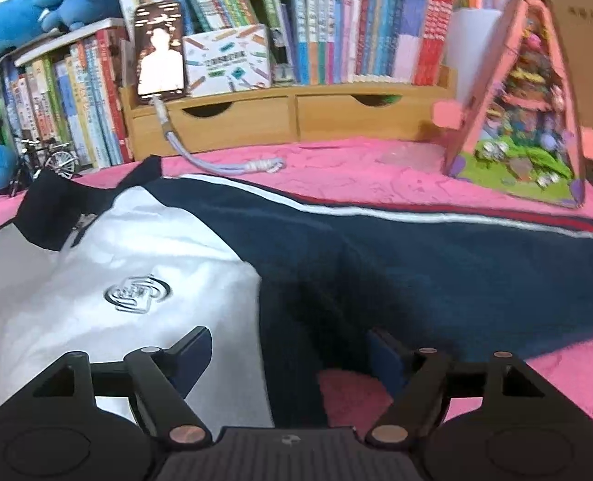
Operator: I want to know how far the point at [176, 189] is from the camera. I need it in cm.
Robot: I'd estimate 29.5 cm.
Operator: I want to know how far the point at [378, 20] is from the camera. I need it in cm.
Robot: I'd estimate 44.0 cm.
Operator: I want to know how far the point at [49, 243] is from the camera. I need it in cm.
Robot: I'd estimate 29.6 cm.
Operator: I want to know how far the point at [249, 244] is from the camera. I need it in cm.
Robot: I'd estimate 24.0 cm.
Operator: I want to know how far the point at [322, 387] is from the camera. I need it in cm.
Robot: I'd estimate 17.4 cm.
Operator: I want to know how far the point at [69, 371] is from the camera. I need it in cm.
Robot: I'd estimate 7.3 cm.
